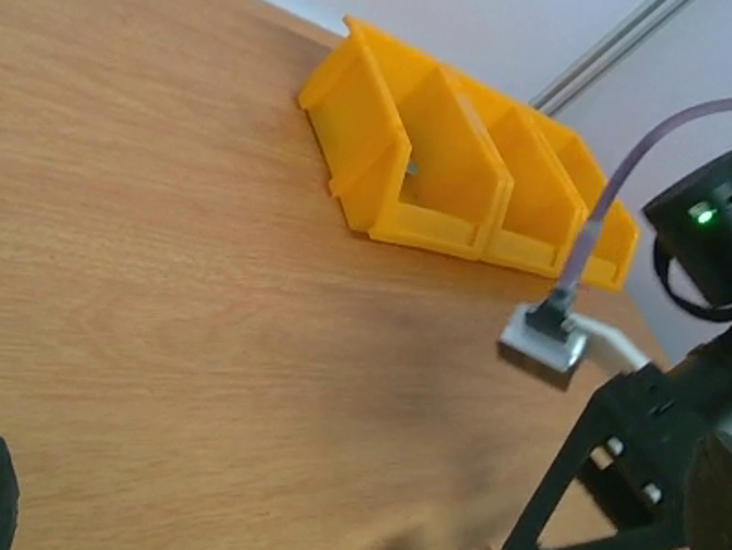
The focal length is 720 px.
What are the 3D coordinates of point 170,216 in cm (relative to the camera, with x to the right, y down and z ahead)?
(-11.2, -3.4, 40.8)

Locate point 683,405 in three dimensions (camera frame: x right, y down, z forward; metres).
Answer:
(0.133, 0.054, 0.309)

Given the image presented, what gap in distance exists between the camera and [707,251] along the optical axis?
0.339 m

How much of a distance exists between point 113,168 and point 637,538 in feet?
1.031

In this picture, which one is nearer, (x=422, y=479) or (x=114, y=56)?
(x=422, y=479)

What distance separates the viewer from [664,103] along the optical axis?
880 millimetres

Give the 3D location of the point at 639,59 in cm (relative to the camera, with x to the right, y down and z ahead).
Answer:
(34.8, -27.5, 90.8)

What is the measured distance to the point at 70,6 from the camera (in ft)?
1.486

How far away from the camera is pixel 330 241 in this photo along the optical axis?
1.640ft

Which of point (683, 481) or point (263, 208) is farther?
point (263, 208)

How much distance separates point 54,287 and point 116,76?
175 millimetres

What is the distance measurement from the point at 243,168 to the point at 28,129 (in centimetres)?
14.6

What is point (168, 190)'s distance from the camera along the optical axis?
41.9 centimetres

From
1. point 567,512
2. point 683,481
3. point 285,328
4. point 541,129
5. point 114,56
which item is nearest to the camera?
point 683,481

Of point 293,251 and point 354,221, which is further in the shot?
point 354,221

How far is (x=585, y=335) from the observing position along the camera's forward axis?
0.360 m

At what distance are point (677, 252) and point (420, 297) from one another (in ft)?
0.713

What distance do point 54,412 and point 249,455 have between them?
0.314 ft

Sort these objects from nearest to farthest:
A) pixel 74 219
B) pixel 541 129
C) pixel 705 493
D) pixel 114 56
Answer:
pixel 705 493 → pixel 74 219 → pixel 114 56 → pixel 541 129

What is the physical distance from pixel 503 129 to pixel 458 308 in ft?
0.768

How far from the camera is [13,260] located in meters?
0.322

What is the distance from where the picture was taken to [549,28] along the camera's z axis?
0.868 m

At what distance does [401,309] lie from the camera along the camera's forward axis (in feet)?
1.680
